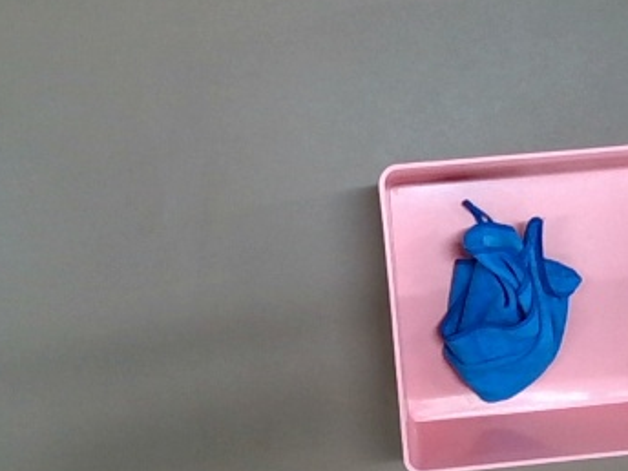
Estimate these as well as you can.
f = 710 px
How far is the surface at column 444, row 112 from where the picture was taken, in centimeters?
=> 60.7
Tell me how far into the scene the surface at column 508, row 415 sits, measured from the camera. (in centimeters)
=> 61.5
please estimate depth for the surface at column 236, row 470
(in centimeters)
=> 64.1
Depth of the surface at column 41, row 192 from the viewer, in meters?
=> 0.638
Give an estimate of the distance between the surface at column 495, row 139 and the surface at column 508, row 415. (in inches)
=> 9.7
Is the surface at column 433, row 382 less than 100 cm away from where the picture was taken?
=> yes
